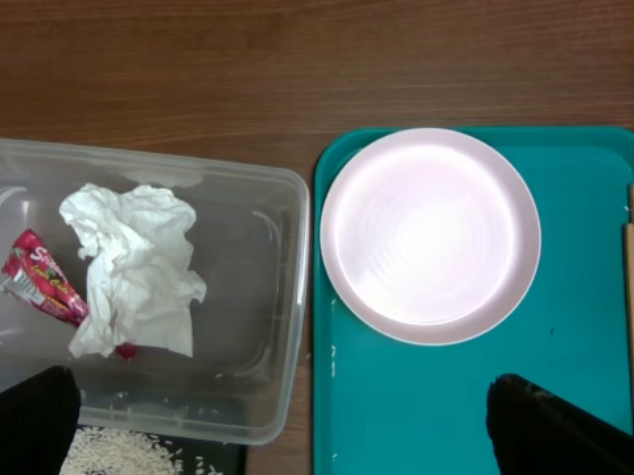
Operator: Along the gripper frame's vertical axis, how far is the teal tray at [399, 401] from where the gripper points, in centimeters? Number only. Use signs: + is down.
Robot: +21.9
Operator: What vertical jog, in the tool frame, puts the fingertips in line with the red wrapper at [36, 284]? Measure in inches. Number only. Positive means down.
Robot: +4.6
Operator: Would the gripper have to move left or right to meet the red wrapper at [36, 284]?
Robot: left
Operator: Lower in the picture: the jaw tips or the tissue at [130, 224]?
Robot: the jaw tips
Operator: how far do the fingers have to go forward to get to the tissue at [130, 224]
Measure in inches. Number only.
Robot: 9.7
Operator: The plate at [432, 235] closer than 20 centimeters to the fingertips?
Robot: no
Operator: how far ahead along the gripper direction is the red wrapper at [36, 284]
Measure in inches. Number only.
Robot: 9.0
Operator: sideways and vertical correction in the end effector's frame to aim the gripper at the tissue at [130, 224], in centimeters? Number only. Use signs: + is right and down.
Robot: [-12.6, +7.1]
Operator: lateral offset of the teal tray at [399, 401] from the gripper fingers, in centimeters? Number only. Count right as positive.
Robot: +10.0
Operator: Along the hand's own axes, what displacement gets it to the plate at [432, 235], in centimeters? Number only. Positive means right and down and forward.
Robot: [+13.2, +9.4, +27.6]
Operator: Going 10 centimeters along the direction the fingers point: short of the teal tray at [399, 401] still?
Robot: yes
